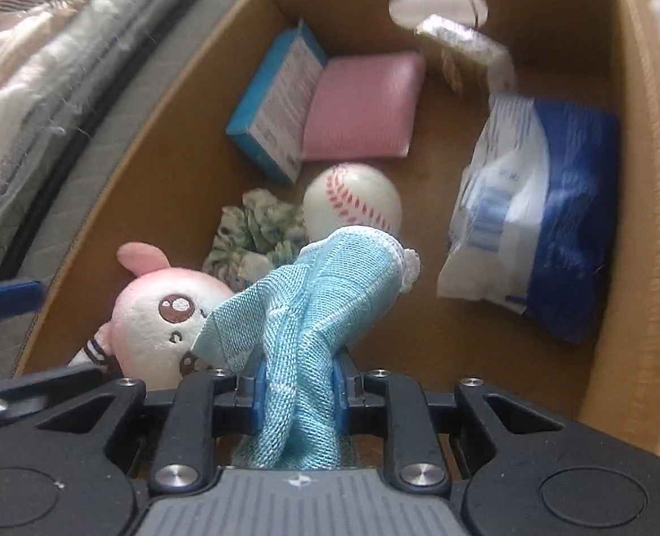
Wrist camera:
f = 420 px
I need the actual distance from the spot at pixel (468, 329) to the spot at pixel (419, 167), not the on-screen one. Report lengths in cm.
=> That's roughly 11.6 centimeters.
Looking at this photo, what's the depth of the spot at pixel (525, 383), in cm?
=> It's about 19.1 centimeters away.
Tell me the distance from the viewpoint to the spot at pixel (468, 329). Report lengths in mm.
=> Roughly 216 millimeters from the viewpoint.
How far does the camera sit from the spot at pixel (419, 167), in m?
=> It's about 0.275 meters away.
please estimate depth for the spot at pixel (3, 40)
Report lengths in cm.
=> It's about 47.9 centimeters away.
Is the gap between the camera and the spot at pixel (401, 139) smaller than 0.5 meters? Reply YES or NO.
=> YES
